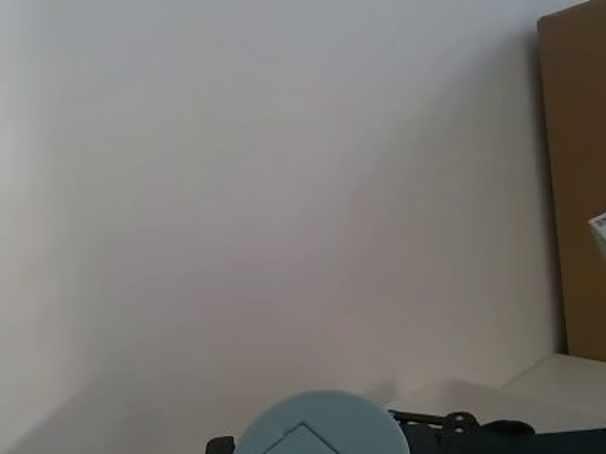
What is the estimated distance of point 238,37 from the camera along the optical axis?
591mm

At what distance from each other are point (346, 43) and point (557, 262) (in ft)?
1.72

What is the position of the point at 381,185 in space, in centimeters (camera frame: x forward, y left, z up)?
(70.9, -9.4, 4.9)

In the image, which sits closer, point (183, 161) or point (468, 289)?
point (183, 161)

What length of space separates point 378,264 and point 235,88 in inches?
10.55

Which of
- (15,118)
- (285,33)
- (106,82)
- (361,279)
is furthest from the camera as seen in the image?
(361,279)

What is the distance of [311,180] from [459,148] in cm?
25.6

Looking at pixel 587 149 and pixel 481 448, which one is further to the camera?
pixel 587 149

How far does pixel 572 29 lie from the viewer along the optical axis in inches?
32.71

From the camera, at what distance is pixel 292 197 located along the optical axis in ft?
2.07

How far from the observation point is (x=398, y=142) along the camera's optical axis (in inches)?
28.56

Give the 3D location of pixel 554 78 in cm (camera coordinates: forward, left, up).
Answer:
(86.1, -36.4, 21.4)

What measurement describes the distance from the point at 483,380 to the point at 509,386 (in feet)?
0.18

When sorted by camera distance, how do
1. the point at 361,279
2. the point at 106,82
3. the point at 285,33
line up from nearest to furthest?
the point at 106,82 → the point at 285,33 → the point at 361,279

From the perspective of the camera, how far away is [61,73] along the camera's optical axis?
489 mm

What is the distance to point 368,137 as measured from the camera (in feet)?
2.29

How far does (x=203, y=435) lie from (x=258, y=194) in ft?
0.81

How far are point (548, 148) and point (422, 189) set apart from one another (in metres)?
0.27

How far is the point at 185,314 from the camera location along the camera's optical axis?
0.55 m

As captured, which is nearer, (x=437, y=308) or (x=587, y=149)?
(x=437, y=308)

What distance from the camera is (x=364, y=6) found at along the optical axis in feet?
2.26

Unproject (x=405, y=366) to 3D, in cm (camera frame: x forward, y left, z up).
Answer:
(73.4, -13.0, -17.7)

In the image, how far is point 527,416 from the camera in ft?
1.92
